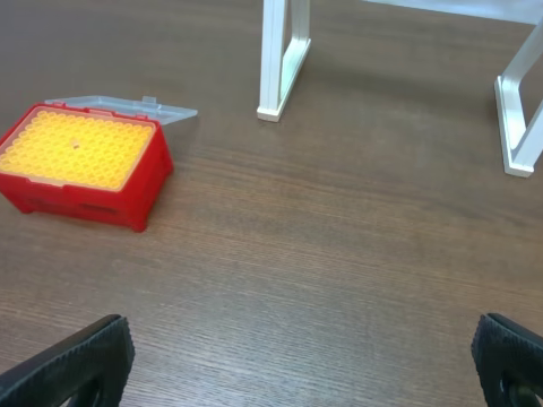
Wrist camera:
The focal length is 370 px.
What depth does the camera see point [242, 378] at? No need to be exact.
27 centimetres
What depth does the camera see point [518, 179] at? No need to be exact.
38 centimetres
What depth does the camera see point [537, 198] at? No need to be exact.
36 centimetres
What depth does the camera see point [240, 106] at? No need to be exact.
45 centimetres
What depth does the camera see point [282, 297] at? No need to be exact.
31 centimetres
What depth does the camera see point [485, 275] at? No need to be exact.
31 centimetres
